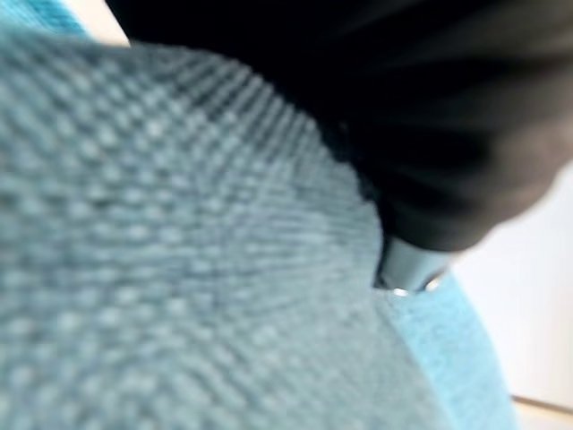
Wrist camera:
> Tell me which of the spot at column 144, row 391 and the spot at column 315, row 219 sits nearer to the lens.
spot at column 144, row 391
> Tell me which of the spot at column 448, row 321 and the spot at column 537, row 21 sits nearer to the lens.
spot at column 537, row 21
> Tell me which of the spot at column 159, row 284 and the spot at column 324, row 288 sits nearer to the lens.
spot at column 159, row 284
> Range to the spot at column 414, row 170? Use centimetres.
6
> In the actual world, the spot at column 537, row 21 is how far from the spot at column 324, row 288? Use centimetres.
6
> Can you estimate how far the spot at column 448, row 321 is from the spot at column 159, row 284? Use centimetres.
11
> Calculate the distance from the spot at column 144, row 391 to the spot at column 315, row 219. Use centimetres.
5
